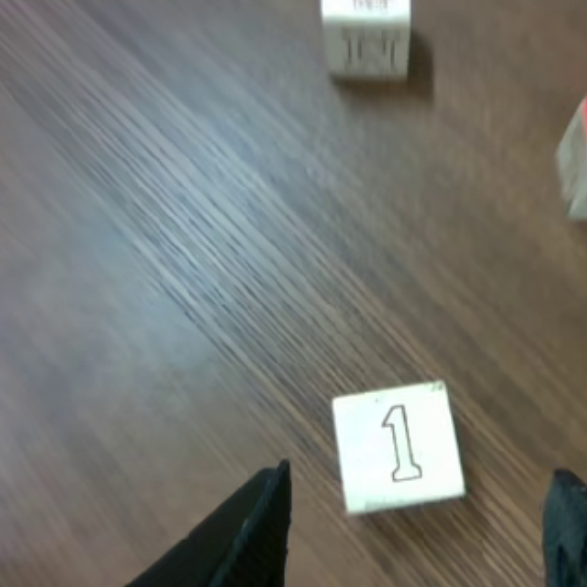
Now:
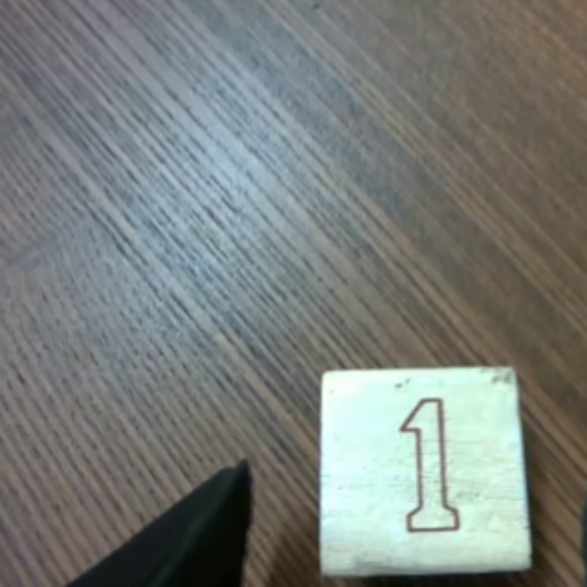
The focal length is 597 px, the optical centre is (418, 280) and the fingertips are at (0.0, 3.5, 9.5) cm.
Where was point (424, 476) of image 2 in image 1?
[398, 450]
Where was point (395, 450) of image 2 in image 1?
[380, 437]
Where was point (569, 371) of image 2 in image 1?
[490, 387]
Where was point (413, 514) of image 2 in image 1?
[395, 472]
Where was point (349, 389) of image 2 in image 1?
[348, 405]
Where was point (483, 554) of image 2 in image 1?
[438, 490]
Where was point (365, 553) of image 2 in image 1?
[370, 497]
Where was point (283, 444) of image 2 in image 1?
[304, 440]
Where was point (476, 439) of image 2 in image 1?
[426, 426]
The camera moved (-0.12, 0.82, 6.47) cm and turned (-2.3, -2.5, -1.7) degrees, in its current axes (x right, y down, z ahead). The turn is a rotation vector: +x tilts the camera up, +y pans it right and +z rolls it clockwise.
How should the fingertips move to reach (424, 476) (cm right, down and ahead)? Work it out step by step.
Same point in image 1: (398, 450)
Lens distortion: small
With the camera's turn undone = (398, 450) rotated by (2.3, 2.5, 1.7) degrees = (420, 424)
Parallax in y = 424 - 476 = -52 px
Pixels from centre = 424 - 280 = 144 px
Depth = (focal length * move down - pixels from centre * move ahead) / parallax = (597 * 0.82 - 144 * 6.47) / (-52) = (489.54 - 931.68) / (-52) = -442.14 / (-52) = 8.5 cm
Right of the camera = (x - centre x) * depth / focal length = (424 - 418) * 8.5 / 597 = 0.1 cm
Down from the camera = (y - centre y) * depth / focal length = (476 - 280) * 8.5 / 597 = 2.8 cm
From the fingertips = (right, down, depth) - fingertips = (0.1, 2.8, 8.5) - (0.0, 3.5, 9.5) = (0.1, -0.7, -1.0) cm
Would closing now pinch that exact spot? maybe
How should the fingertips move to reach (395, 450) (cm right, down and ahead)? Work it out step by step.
Same point in image 1: (380, 437)
Lens distortion: small
With the camera's turn undone = (380, 437) rotated by (2.3, 2.5, 1.7) degrees = (402, 411)
Parallax in y = 411 - 450 = -39 px
Pixels from centre = 411 - 280 = 131 px
Depth = (focal length * move down - pixels from centre * move ahead) / parallax = (597 * 0.82 - 131 * 6.47) / (-39) = (489.54 - 847.57) / (-39) = -358.03 / (-39) = 9.2 cm
Right of the camera = (x - centre x) * depth / focal length = (395 - 418) * 9.2 / 597 = -0.4 cm
Down from the camera = (y - centre y) * depth / focal length = (450 - 280) * 9.2 / 597 = 2.6 cm
From the fingertips = (right, down, depth) - fingertips = (-0.4, 2.6, 9.2) - (0.0, 3.5, 9.5) = (-0.4, -0.9, -0.3) cm
Would closing now pinch that exact spot? yes
